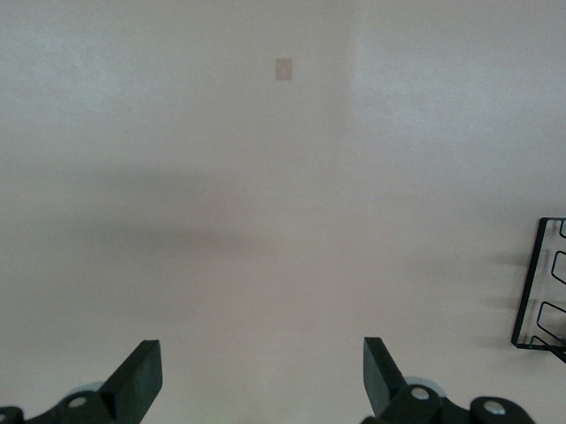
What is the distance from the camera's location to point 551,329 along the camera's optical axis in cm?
57.3

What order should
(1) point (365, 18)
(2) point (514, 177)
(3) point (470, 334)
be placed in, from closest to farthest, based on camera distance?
(1) point (365, 18) → (2) point (514, 177) → (3) point (470, 334)

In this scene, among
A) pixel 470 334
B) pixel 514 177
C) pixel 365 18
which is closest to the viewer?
pixel 365 18

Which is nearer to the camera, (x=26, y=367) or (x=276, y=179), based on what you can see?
(x=276, y=179)

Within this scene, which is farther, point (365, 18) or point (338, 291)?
point (338, 291)

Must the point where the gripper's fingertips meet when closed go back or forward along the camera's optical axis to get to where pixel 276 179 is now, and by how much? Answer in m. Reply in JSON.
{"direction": "forward", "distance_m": 0.361}

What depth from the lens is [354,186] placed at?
1.724ft

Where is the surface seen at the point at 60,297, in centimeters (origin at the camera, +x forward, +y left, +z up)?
(58.0, 38.5, -13.9)

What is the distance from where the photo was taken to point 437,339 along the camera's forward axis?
0.583m

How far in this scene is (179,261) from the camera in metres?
0.560

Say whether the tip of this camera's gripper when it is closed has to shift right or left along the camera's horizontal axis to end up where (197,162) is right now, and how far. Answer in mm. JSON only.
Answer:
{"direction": "left", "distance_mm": 124}

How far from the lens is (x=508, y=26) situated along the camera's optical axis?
469 millimetres

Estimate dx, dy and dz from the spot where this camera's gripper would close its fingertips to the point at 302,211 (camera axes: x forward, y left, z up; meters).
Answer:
(0.372, -0.037, 0.069)

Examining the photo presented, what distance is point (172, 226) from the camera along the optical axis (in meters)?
0.547

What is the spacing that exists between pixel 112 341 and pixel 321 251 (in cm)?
40.0

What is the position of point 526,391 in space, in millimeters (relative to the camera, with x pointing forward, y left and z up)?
(603, -427, -312)

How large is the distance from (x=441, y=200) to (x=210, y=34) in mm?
420

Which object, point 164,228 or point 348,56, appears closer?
point 348,56

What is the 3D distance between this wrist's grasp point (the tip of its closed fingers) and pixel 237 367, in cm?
49.2

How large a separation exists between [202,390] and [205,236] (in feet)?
0.965

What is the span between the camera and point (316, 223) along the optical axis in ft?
1.773

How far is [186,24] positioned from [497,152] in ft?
1.606

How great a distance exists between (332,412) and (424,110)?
0.540m

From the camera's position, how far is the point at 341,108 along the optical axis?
0.499 meters

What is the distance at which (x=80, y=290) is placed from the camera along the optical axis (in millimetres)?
576

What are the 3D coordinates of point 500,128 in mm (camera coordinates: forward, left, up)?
(501, -317, 129)

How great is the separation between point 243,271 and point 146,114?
28.4 centimetres
